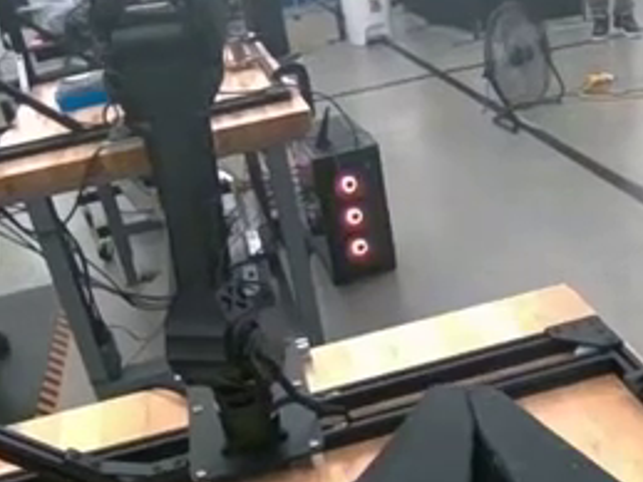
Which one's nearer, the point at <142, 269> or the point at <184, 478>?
The point at <184, 478>

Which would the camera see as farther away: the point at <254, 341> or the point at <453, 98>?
The point at <453, 98>

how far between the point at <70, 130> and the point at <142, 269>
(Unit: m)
1.0 m

